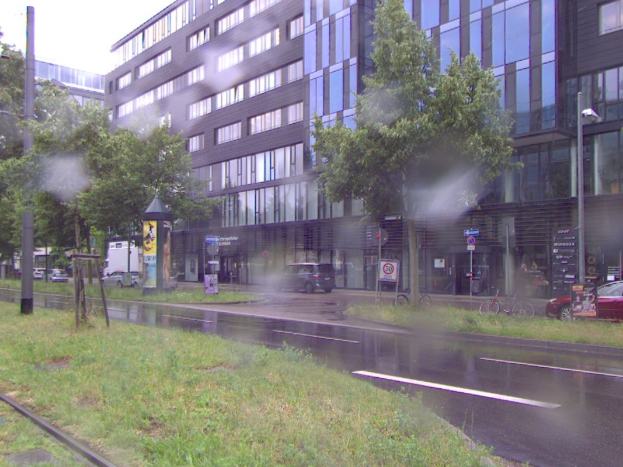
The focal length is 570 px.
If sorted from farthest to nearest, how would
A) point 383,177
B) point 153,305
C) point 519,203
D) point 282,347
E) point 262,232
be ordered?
point 262,232 > point 519,203 > point 153,305 > point 383,177 > point 282,347

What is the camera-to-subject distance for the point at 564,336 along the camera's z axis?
13.1 metres

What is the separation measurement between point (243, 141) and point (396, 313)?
35.5 meters

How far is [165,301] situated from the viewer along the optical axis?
25391mm

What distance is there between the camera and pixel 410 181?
1981 cm

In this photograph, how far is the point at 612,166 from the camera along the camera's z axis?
95.9 ft

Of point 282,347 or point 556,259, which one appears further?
point 556,259

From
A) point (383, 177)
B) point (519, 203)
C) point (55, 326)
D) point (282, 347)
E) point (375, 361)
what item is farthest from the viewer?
point (519, 203)

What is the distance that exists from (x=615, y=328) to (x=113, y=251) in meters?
51.4

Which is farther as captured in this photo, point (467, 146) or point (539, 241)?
point (539, 241)

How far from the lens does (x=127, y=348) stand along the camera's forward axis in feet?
31.5

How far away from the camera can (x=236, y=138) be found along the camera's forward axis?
51.2 metres

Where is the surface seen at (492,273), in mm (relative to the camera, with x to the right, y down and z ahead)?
(10136, 2187, 33031)

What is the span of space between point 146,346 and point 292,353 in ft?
9.39

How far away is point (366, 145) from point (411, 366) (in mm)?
7560

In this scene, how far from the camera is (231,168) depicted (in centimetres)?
5398

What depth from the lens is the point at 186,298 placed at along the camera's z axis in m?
26.2

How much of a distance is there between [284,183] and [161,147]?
12.2 metres

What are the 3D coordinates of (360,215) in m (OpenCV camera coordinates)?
(1.89, -0.69, 22.84)

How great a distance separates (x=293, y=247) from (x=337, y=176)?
2641cm

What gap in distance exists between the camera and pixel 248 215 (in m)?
50.3

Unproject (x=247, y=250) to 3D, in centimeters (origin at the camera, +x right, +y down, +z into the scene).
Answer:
(-570, 139, 5019)

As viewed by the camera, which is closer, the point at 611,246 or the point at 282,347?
the point at 282,347
